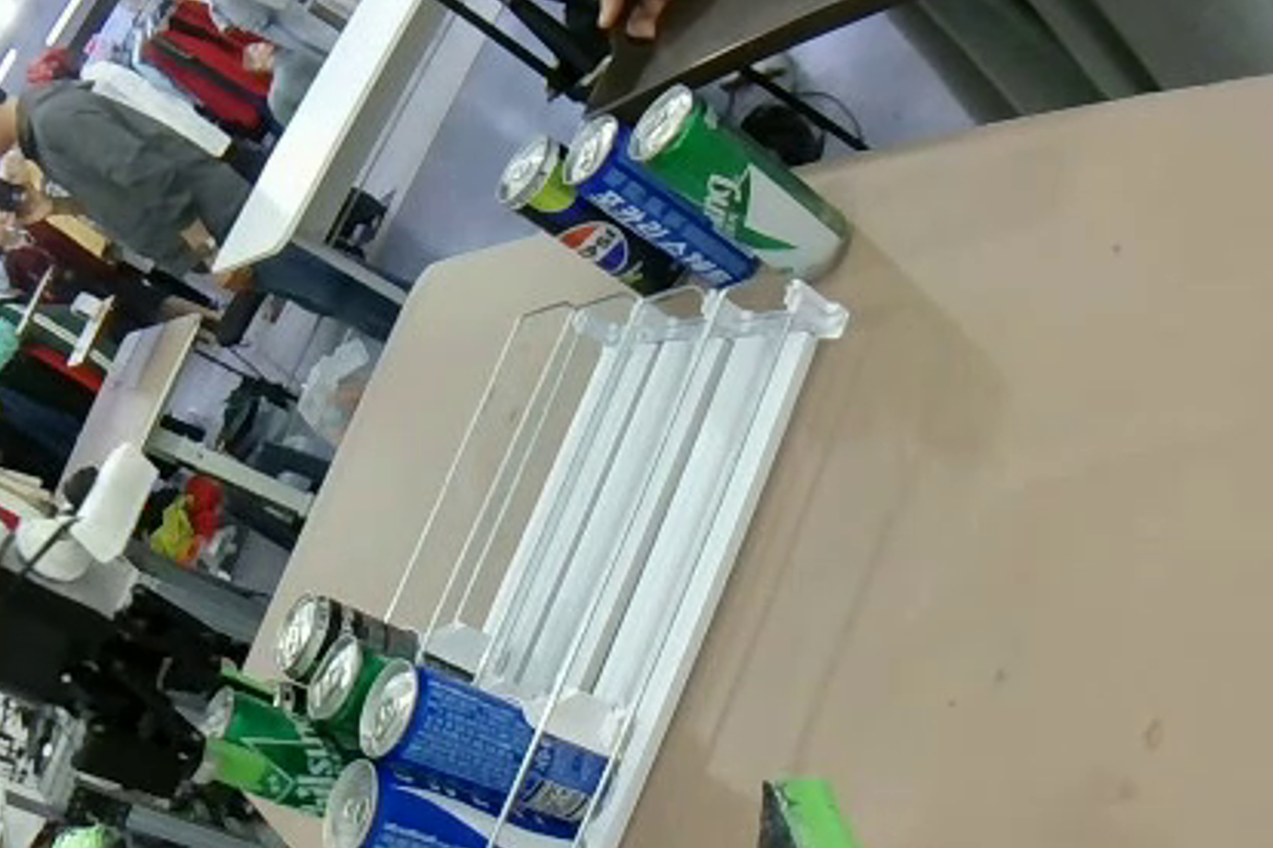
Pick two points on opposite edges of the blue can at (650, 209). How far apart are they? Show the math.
Actual span ≈ 13.6 cm
Opposite edges: (575, 136), (727, 284)
Span in pixels = √((727 − 575)² + (284 − 136)²) = 212 px
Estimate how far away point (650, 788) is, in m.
0.578
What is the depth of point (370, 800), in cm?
52.7
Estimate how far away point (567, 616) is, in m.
0.696
